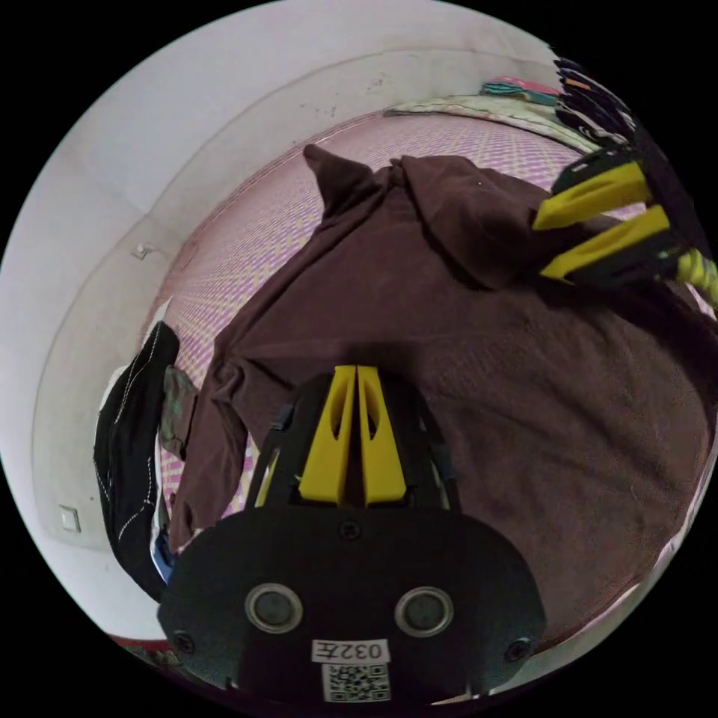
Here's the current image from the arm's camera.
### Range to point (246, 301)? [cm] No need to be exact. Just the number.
33

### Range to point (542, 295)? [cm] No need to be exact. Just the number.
12

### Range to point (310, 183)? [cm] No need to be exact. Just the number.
50

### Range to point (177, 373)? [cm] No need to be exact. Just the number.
34

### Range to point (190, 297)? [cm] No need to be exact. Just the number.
56

